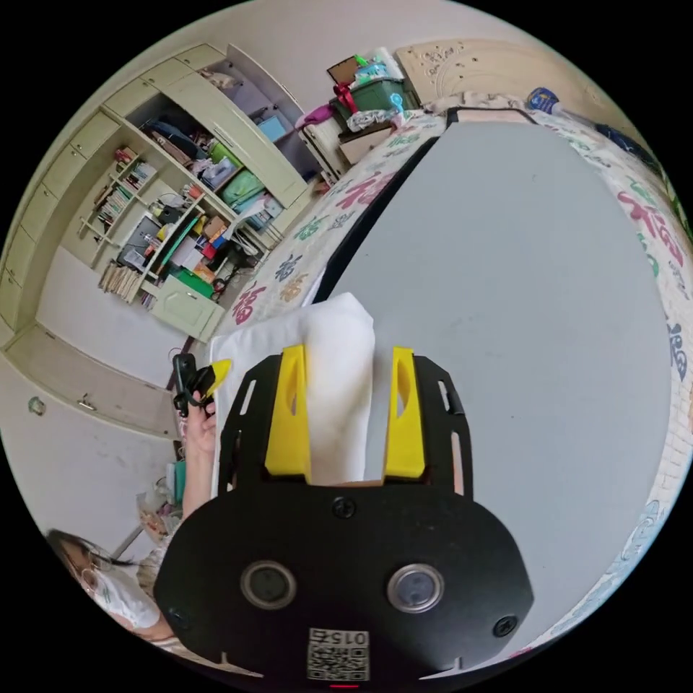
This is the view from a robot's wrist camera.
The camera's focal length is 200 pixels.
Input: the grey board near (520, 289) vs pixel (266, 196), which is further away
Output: Probably pixel (266, 196).
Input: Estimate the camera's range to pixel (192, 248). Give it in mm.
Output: The depth is 2142 mm.
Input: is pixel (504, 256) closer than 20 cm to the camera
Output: no
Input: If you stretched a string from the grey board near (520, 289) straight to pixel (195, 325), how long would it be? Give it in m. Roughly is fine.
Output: About 3.10 m.
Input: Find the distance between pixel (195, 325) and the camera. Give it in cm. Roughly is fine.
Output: That's 230 cm.
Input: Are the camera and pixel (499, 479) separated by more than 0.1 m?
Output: yes
